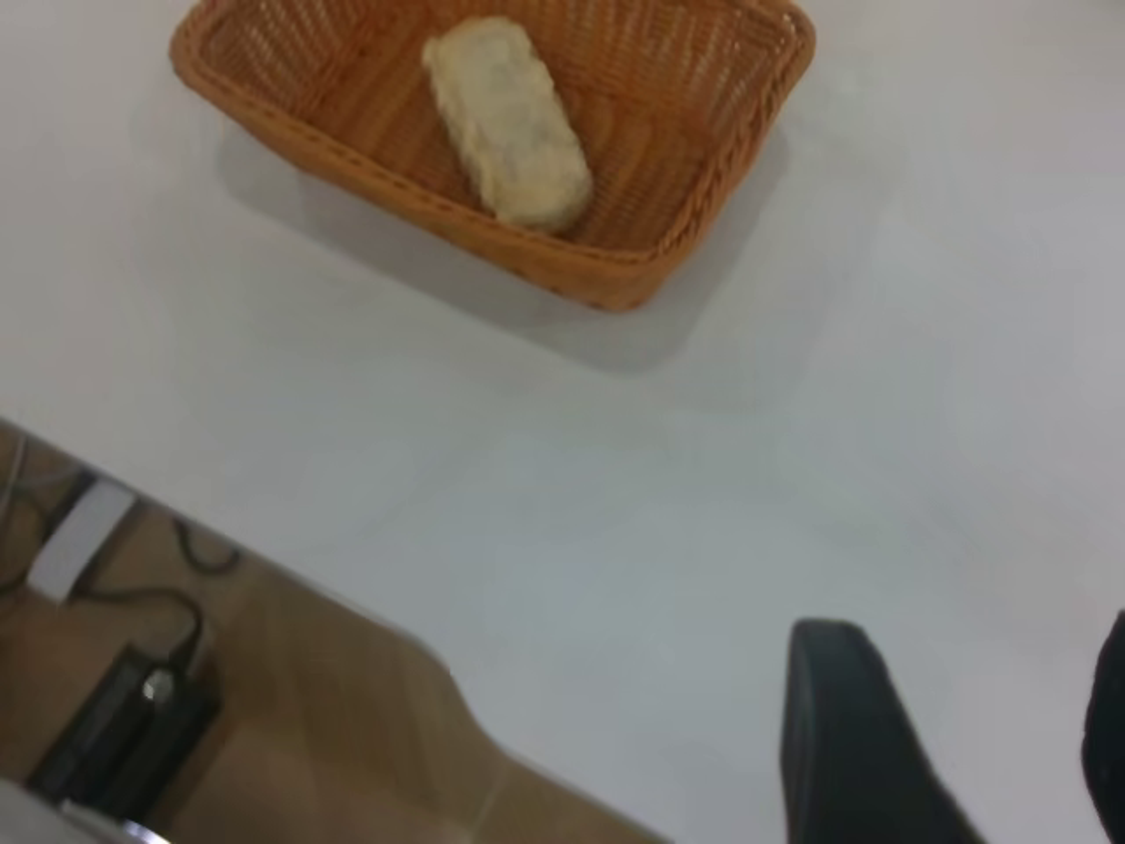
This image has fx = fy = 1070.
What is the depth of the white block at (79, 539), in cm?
149.4
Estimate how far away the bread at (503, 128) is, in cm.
57.3
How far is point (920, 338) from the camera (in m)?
0.582
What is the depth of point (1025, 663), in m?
0.509
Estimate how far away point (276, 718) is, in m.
1.381
